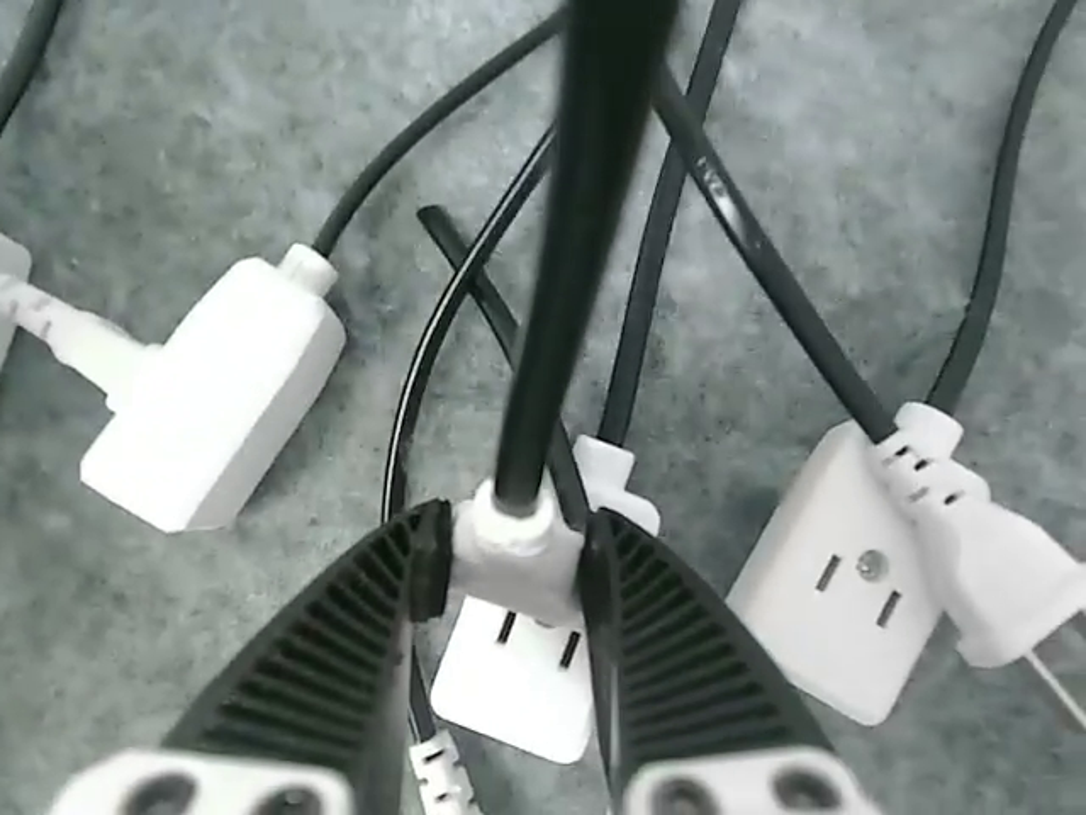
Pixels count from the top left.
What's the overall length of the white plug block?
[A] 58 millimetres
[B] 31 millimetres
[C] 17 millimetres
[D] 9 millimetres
[A]

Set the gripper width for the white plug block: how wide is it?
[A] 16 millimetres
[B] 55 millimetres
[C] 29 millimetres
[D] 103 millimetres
[C]

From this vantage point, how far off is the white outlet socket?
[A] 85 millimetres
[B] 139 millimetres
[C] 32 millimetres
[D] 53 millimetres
[B]

